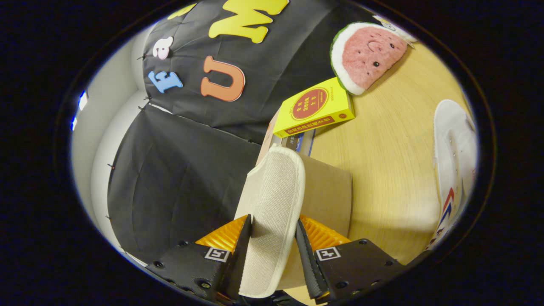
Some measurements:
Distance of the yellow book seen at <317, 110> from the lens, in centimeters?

Around 36.5 cm

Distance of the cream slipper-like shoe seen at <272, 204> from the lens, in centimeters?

Around 12.8 cm

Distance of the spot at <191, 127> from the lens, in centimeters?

Around 98.9 cm

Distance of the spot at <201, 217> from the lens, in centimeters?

Around 80.7 cm

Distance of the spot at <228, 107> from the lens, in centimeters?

Around 87.0 cm

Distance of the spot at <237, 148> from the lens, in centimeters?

Around 107.4 cm

